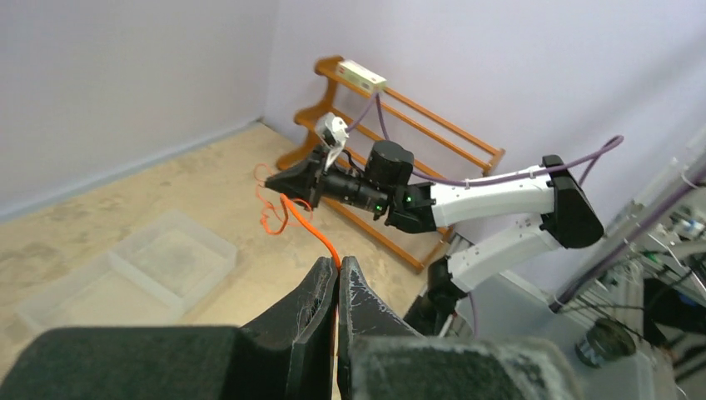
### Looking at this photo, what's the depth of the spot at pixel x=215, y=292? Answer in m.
0.688

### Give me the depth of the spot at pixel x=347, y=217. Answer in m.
0.941

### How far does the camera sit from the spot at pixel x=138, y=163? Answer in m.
0.877

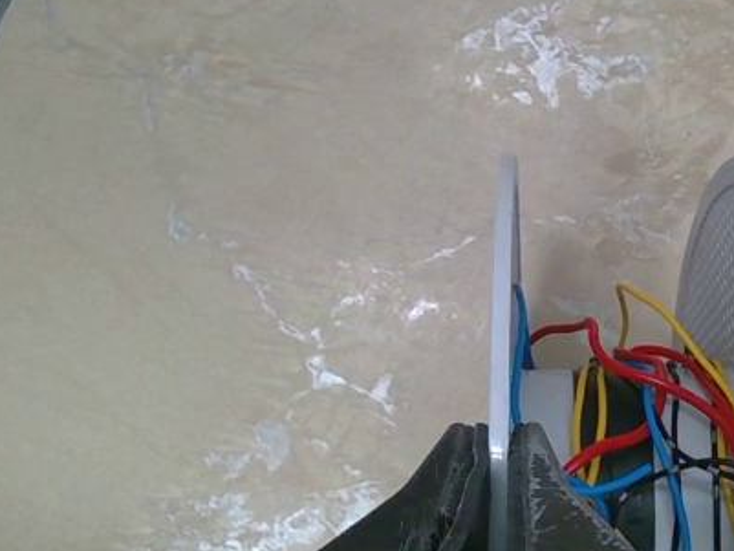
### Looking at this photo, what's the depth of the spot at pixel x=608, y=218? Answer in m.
0.316

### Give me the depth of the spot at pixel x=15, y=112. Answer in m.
0.376

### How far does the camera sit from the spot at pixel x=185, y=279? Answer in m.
0.351

